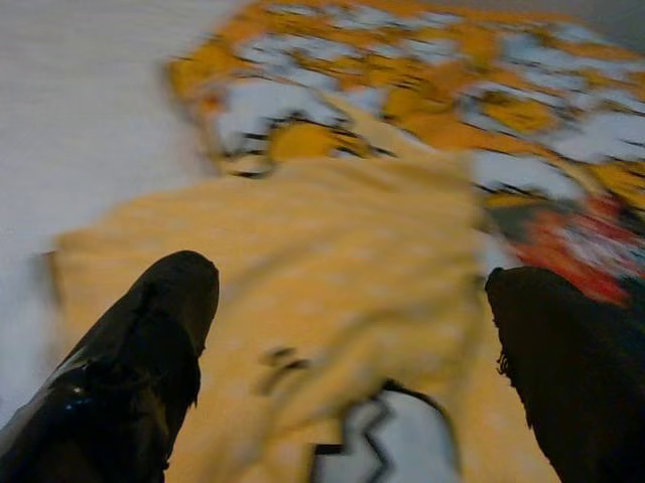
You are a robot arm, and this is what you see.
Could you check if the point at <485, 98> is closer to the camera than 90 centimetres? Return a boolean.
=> True
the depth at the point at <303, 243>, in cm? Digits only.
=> 22.8
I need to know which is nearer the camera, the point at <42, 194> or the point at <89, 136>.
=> point at <42, 194>
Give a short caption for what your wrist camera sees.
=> Patterned fabrics beneath dark gripper fingers
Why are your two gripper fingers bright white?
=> They aren't white; they're black.
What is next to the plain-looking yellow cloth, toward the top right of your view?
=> An orange and white patterned fabric
